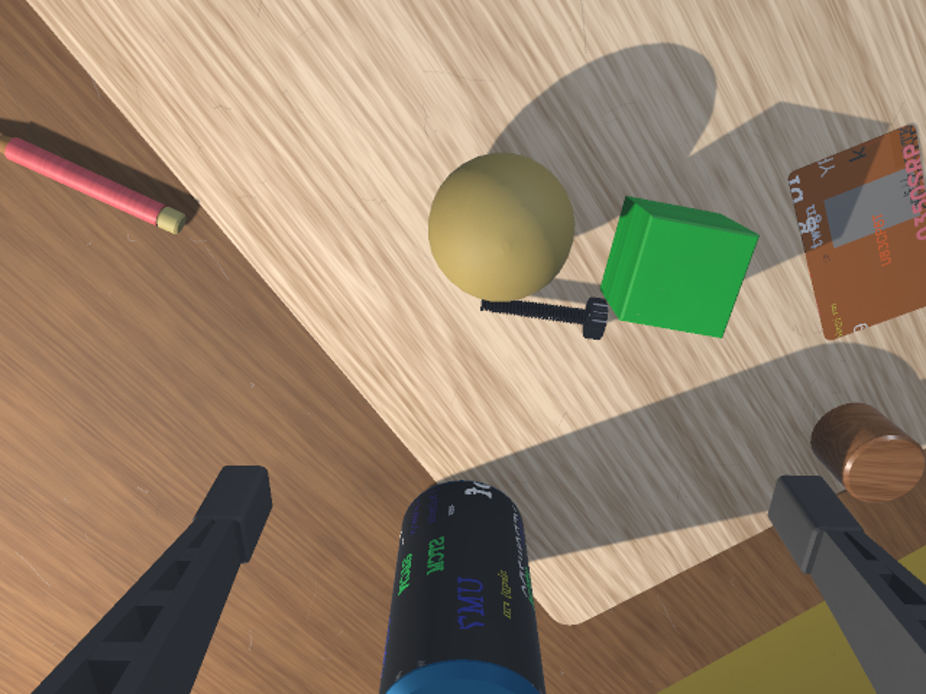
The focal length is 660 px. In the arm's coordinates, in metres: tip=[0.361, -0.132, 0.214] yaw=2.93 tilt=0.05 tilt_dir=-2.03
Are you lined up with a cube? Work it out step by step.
Cube: pixel (676, 266)
Where the gripper would land: (490, 273)
Gap right in the picture ≈ 0.073 m
Gap up in the picture ≈ -0.001 m
Picture right, in the arm's axes = (cos(yaw), sin(yaw)) = (cos(2.93), sin(2.93)) = (-0.978, 0.210)
Picture up, in the arm's axes = (-sin(yaw), cos(yaw)) = (-0.210, -0.978)
Move = gap right × picture right + gap up × picture up = 0.073 × (-0.978, 0.210) + (-0.001) × (-0.210, -0.978) = (-0.071, 0.016) m
Target = tip + move = (0.361, -0.132) + (-0.071, 0.016) = (0.290, -0.116) m
Distance to move = √((-0.071)² + 0.016²) = 0.073 m
Lined up (within 0.02 m)? 0.073 ≥ 0.02, so no
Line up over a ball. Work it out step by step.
Ball: pixel (501, 227)
Where the gripper would land: (490, 273)
Gap right in the picture ≈ 0.003 m
Gap up in the picture ≈ 0.017 m
Picture right, in the arm's axes = (cos(yaw), sin(yaw)) = (cos(2.93), sin(2.93)) = (-0.978, 0.210)
Picture up, in the arm's axes = (-sin(yaw), cos(yaw)) = (-0.210, -0.978)
Move = gap right × picture right + gap up × picture up = 0.003 × (-0.978, 0.210) + 0.017 × (-0.210, -0.978) = (-0.007, -0.016) m
Target = tip + move = (0.361, -0.132) + (-0.007, -0.016) = (0.354, -0.148) m
Distance to move = √((-0.007)² + (-0.016)²) = 0.017 m
Lined up already (within 0.02 m)? 0.017 < 0.02, so yes
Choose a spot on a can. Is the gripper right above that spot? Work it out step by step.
Can: pixel (462, 597)
Where the gripper would land: (490, 273)
Gap right in the picture ≈ -0.009 m
Gap up in the picture ≈ -0.128 m
Picture right, in the arm's axes = (cos(yaw), sin(yaw)) = (cos(2.93), sin(2.93)) = (-0.978, 0.210)
Picture up, in the arm's axes = (-sin(yaw), cos(yaw)) = (-0.210, -0.978)
Move = gap right × picture right + gap up × picture up = -0.009 × (-0.978, 0.210) + (-0.128) × (-0.210, -0.978) = (0.036, 0.123) m
Target = tip + move = (0.361, -0.132) + (0.036, 0.123) = (0.397, -0.009) m
Distance to move = √(0.036² + 0.123²) = 0.128 m
Lined up (within 0.02 m)? 0.128 ≥ 0.02, so no
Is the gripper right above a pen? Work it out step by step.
Pen: pixel (91, 184)
Where the gripper would land: (490, 273)
Gap right in the picture ≈ -0.168 m
Gap up in the picture ≈ 0.023 m
Picture right, in the arm's axes = (cos(yaw), sin(yaw)) = (cos(2.93), sin(2.93)) = (-0.978, 0.210)
Picture up, in the arm's axes = (-sin(yaw), cos(yaw)) = (-0.210, -0.978)
Move = gap right × picture right + gap up × picture up = -0.168 × (-0.978, 0.210) + 0.023 × (-0.210, -0.978) = (0.159, -0.058) m
Target = tip + move = (0.361, -0.132) + (0.159, -0.058) = (0.520, -0.190) m
Distance to move = √(0.159² + (-0.058)²) = 0.169 m
Lined up (within 0.02 m)? 0.169 ≥ 0.02, so no
